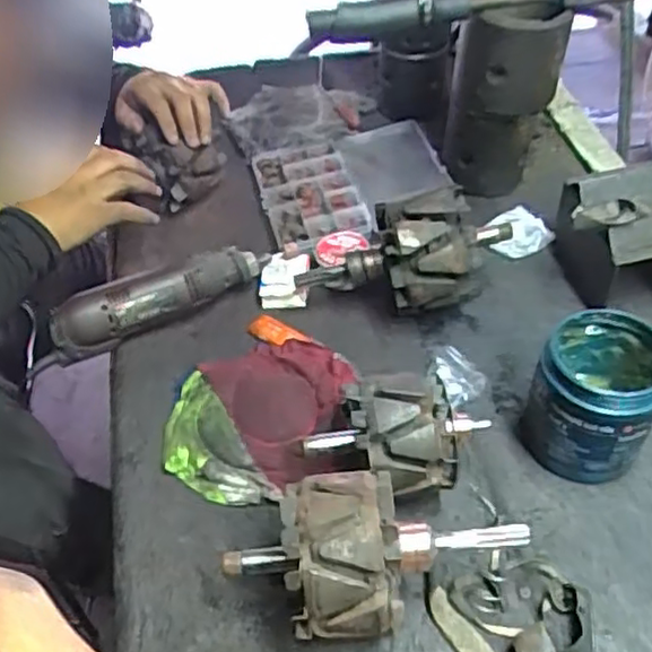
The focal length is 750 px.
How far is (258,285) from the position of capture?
746mm

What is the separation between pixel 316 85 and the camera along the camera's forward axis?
993 millimetres

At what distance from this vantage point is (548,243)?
2.557 ft

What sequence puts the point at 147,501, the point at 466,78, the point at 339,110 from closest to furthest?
1. the point at 147,501
2. the point at 466,78
3. the point at 339,110

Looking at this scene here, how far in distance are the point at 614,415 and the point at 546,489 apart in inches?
3.65

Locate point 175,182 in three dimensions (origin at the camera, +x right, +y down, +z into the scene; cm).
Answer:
(-15.7, -14.8, 80.6)

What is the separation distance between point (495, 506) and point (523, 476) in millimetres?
40

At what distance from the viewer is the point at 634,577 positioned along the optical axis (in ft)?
1.713

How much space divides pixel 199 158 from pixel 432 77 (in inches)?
11.27

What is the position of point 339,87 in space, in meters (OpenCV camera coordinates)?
(0.017, -0.297, 0.981)

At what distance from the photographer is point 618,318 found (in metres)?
0.575

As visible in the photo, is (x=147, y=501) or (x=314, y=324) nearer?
(x=147, y=501)

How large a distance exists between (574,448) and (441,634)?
0.168 metres

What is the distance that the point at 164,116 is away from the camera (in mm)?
799

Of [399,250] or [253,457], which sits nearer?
[253,457]

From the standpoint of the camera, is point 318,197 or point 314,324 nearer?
point 314,324

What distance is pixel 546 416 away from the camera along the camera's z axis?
565 mm

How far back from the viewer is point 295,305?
741mm

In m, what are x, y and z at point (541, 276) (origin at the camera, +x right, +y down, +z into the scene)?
(0.215, -0.049, 0.759)

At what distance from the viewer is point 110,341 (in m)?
0.694

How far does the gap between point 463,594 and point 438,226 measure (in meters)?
0.301

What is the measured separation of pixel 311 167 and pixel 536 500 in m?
0.458

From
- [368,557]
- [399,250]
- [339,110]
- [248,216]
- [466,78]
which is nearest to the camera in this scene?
[368,557]
